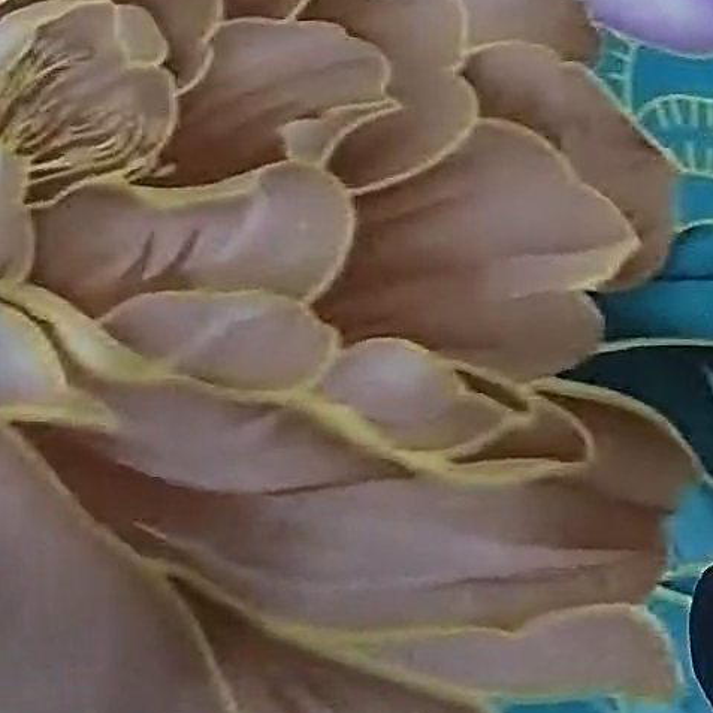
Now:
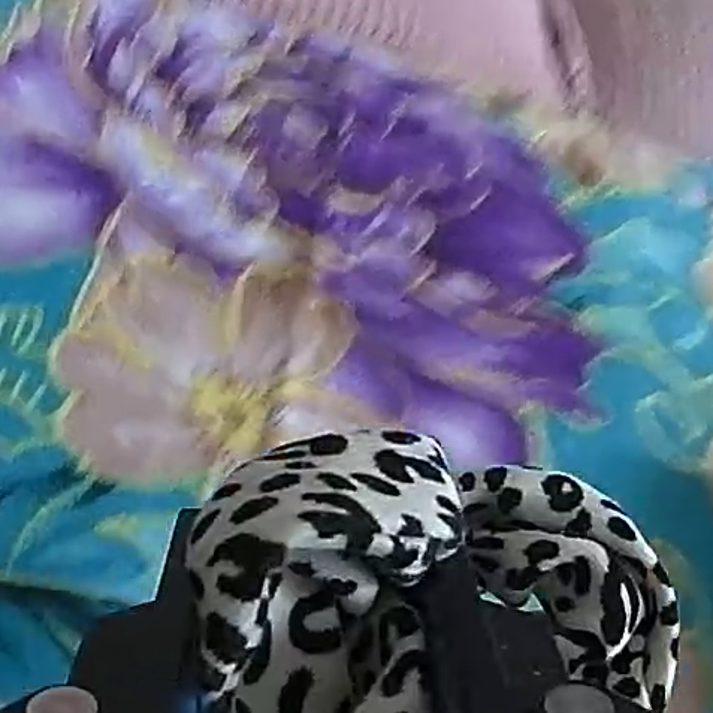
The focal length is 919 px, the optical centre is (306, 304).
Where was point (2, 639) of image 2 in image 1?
out of view
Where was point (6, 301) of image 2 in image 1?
[692, 86]
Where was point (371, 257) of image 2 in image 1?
out of view
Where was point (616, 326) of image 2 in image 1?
out of view
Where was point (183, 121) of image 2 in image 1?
out of view
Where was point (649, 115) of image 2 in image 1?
out of view
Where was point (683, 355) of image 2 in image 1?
out of view
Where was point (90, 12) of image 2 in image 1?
out of view
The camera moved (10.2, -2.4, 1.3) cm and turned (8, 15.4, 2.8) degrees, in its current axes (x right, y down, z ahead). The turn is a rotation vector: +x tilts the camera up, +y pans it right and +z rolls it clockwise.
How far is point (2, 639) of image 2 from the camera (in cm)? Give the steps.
Same point in image 1: out of view, so can't triangulate
Depth by eye ≈ 15.9 cm
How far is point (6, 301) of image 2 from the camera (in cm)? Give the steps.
Same point in image 1: (692, 86)
Lens distortion: too large to triangulate
Depth by eye ≈ 20.7 cm
